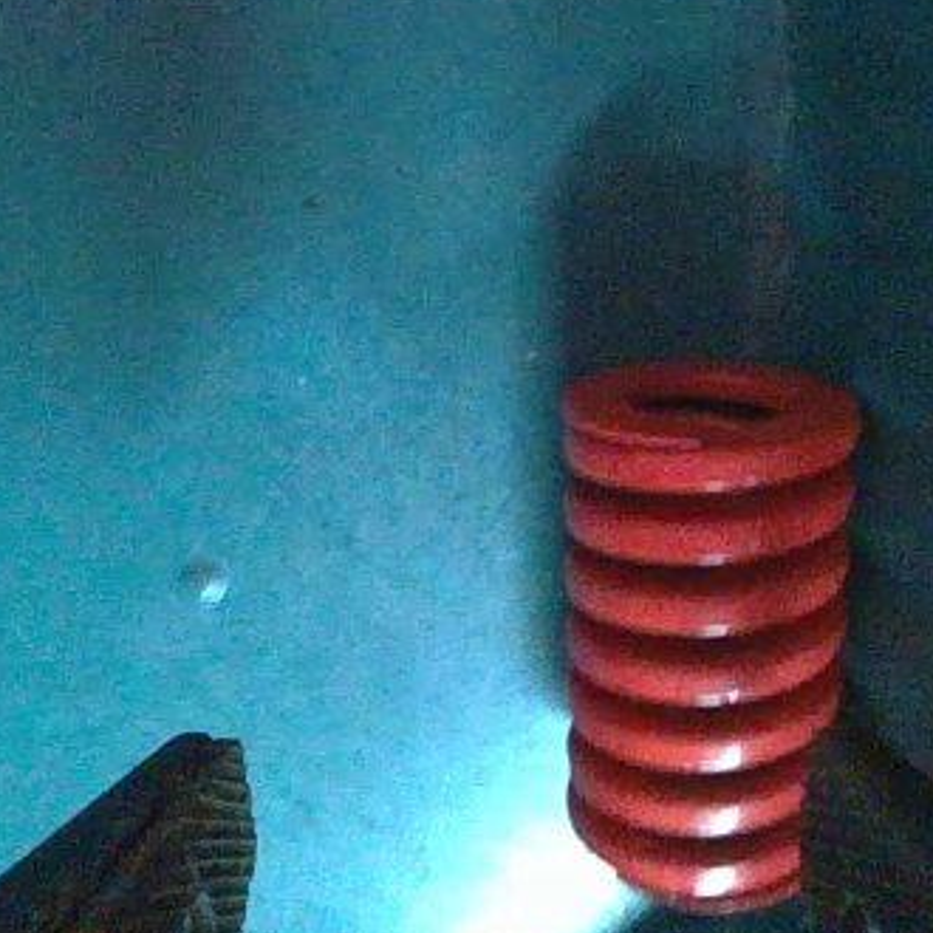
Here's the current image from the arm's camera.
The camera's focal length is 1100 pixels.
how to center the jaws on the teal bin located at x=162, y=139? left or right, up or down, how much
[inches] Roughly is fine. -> 2 in left, 2 in up
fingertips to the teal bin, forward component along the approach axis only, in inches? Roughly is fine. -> 2 in
